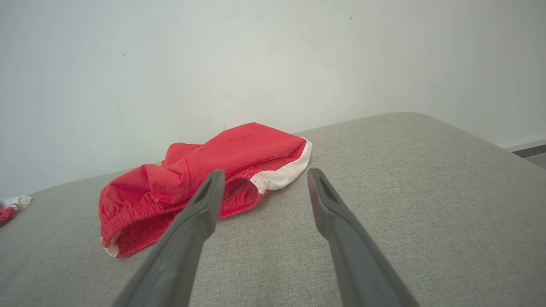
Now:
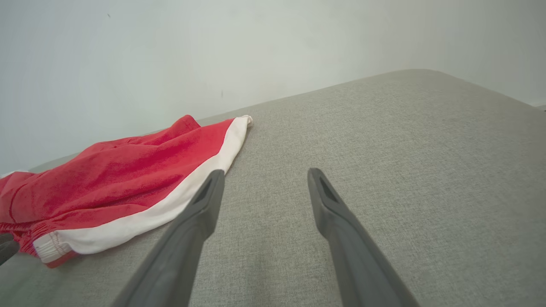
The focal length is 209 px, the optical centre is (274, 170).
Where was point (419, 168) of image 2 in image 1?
[405, 216]
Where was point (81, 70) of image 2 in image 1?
[93, 102]
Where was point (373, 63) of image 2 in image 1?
[366, 104]
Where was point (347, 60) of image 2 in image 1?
[342, 101]
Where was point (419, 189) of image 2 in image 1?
[405, 237]
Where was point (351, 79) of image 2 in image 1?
[346, 117]
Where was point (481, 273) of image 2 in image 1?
out of view
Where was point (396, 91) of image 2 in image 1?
[386, 136]
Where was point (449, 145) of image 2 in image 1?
[433, 194]
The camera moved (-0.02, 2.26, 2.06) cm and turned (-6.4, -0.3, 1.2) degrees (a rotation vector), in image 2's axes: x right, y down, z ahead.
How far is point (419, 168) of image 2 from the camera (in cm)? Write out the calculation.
Same point in image 1: (405, 216)
Lens distortion: small
With the camera's turn undone = (405, 216) rotated by (6.4, 0.3, -1.2) degrees = (405, 189)
Parallax in y = 189 - 168 = 21 px
Pixels from centre = 189 - 170 = 19 px
Depth = (focal length · move down - pixels from centre · move ahead) / parallax = (209 · 2.26 - 19 · 2.06) / 21 = (472.34 - 39.14) / 21 = 433.2 / 21 = 20.6 cm
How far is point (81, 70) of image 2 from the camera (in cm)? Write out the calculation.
Same point in image 1: (93, 102)
Lens distortion: too large to triangulate
Depth ≈ 53.5 cm
